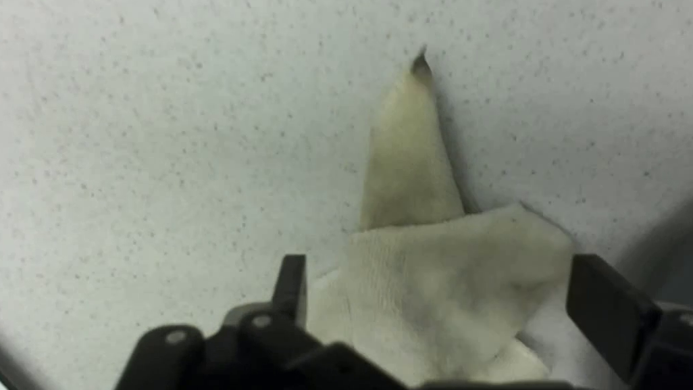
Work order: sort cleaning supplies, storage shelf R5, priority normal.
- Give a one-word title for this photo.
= Cloth
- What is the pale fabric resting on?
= A light speckled surface
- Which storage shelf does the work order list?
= Shelf R5
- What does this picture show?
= A folded, off-white cloth with a dark pointed tip lies on a pale speckled surface, with black gripper parts at the bottom of the view.
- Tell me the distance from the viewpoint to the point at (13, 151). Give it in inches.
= 10.4
